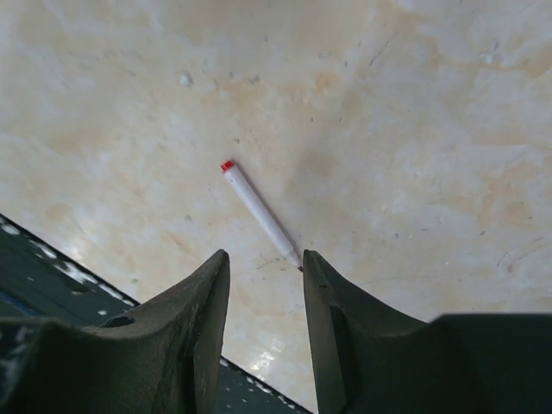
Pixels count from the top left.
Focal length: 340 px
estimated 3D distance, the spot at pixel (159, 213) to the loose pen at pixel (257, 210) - 7.1 centimeters
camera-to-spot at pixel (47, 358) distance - 3.2 centimeters
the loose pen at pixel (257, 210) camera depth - 22.4 centimeters
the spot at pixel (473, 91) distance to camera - 18.5 centimeters
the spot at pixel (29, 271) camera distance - 26.7 centimeters
